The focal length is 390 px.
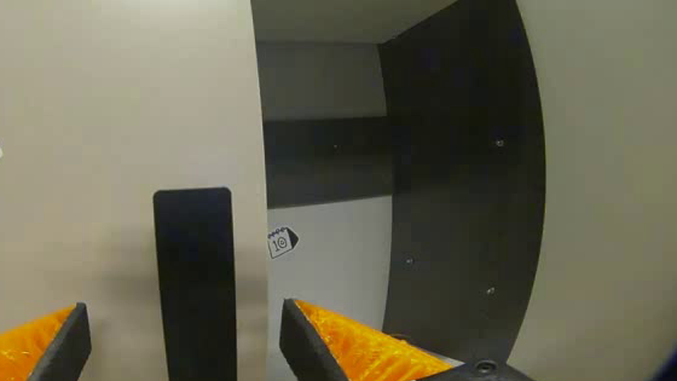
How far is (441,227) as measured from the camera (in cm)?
44.5

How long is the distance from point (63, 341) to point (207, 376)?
0.07m

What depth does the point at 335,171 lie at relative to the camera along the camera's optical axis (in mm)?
508

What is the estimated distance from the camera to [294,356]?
0.14m

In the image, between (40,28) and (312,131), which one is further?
(312,131)

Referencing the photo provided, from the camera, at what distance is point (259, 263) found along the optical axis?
17.8cm

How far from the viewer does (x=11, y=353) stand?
7.8cm

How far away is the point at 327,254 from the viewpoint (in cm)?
52.0

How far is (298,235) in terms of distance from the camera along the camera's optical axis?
498mm

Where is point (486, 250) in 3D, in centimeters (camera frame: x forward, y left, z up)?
(37.4, -15.6, -7.1)

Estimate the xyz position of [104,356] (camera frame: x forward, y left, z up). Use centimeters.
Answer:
(15.5, 10.7, -10.2)

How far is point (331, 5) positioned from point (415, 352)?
0.35m

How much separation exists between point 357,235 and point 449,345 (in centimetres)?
21.5

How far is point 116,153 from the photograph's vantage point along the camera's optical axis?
147mm

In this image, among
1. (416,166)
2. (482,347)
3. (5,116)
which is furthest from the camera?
(416,166)

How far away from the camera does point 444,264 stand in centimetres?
44.4

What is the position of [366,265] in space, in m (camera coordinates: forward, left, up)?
(0.550, -0.046, -0.120)

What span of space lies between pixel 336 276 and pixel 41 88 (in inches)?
18.25

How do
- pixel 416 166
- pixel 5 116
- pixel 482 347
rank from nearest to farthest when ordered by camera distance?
pixel 5 116
pixel 482 347
pixel 416 166

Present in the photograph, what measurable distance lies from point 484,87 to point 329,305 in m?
0.37

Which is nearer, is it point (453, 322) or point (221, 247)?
point (221, 247)

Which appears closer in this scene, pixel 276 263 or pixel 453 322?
pixel 453 322

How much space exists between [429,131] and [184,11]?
34.2 cm
